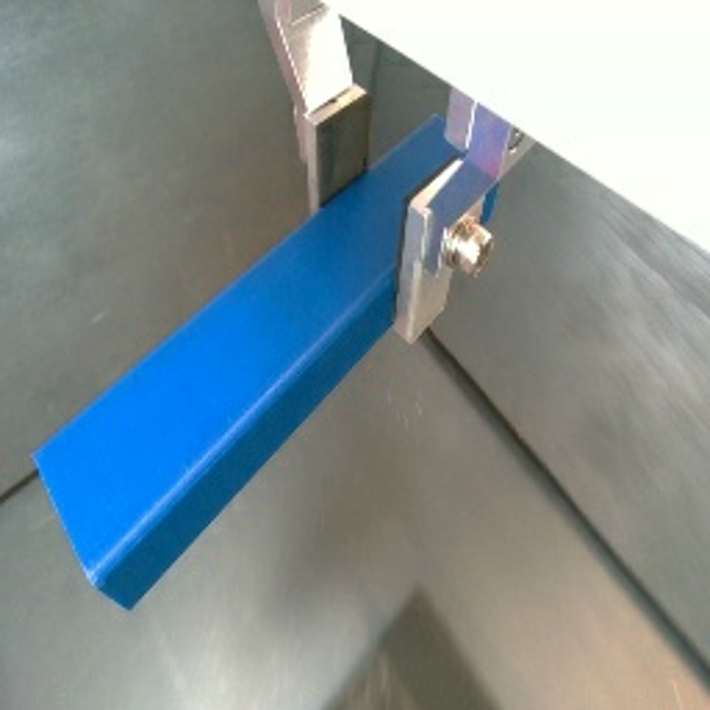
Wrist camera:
Prompt: in the picture how much farther away point (234,176) is than point (617,622)
Report lengths in cm. Answer in JSON.
Response: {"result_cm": 5.8}

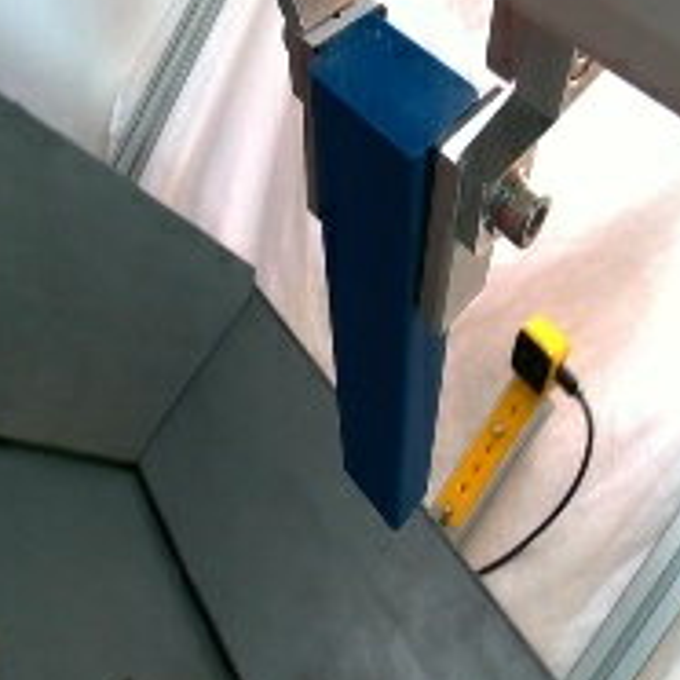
Prompt: in the picture how much farther away point (594,202) is than point (433,104)
Report lengths in cm. Answer in JSON.
Response: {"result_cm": 48.3}

